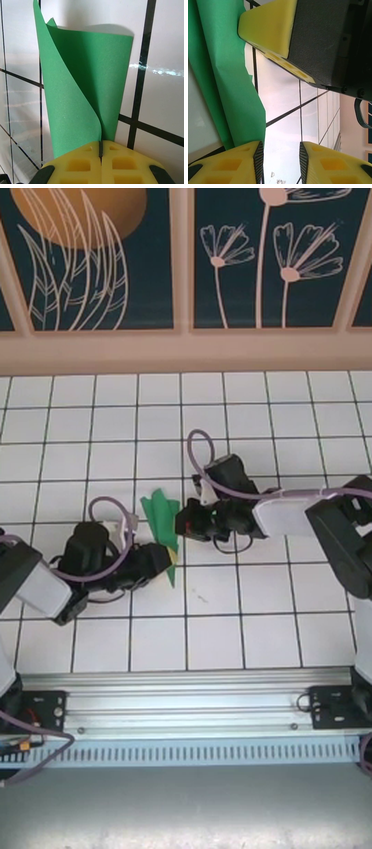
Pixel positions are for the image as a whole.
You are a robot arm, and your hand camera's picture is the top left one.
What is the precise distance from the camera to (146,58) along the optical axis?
69 millimetres

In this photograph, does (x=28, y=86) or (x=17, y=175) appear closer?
(x=28, y=86)

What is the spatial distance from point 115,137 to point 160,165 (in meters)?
0.031

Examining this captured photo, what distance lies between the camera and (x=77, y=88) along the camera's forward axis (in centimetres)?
9.0

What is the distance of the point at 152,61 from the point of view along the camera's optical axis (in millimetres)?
67

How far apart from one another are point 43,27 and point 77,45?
0.024 meters

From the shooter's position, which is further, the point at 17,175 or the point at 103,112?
the point at 17,175

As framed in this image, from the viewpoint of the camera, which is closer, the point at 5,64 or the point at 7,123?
the point at 5,64

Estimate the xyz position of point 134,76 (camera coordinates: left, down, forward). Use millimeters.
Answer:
(-21, -8, 74)

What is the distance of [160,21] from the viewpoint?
6.2 centimetres

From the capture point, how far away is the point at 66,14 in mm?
105

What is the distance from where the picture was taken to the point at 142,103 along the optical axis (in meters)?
0.073

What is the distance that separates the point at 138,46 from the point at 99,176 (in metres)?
0.059

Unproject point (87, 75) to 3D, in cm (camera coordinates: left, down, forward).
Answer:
(0.3, -1.0, 9.1)

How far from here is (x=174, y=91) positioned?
6.2 cm

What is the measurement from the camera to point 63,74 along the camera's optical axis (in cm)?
9.2

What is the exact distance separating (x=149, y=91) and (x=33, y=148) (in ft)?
0.514
